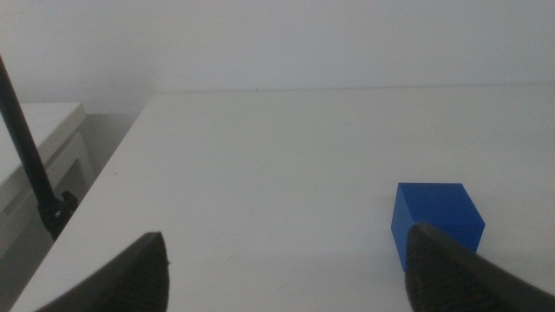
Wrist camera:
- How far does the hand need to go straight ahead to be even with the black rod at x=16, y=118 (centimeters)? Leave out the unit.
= 29.4
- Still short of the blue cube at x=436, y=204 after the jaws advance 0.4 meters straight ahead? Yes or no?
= No.
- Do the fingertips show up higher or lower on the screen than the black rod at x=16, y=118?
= Lower.
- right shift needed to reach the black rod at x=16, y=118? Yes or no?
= No.
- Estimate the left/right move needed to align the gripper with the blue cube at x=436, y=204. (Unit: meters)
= 0.117 right
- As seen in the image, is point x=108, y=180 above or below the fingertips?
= Above.
